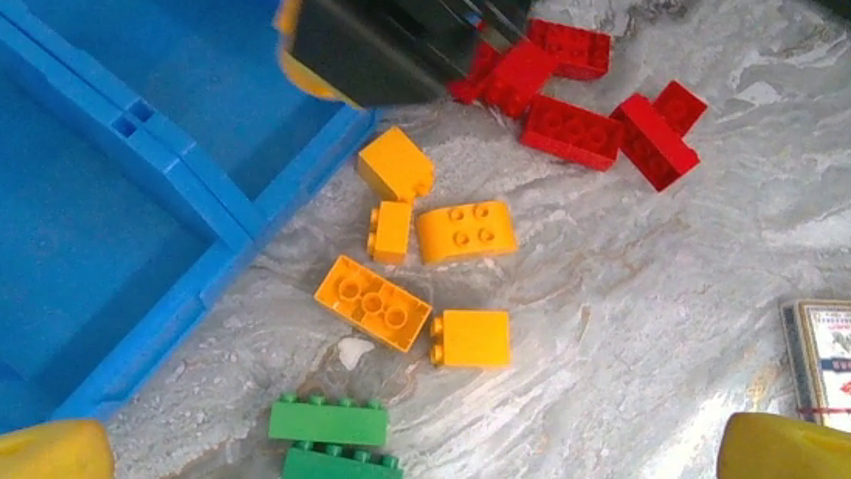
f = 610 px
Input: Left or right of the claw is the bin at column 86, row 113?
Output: left
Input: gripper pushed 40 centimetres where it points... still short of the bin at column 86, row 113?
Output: no
